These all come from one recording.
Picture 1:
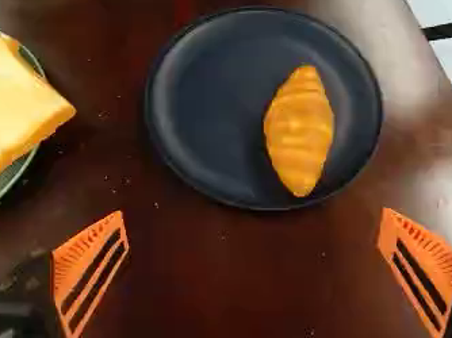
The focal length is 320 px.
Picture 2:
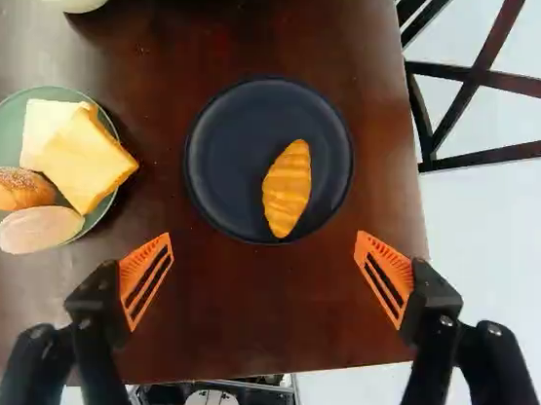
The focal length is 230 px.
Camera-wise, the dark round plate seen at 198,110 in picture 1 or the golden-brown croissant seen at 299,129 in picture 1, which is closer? golden-brown croissant
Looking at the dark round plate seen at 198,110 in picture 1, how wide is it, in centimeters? 25.6
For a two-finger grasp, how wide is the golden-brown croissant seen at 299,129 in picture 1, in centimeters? 6.8
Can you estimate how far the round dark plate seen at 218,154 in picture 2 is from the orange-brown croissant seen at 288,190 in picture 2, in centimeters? 12.7
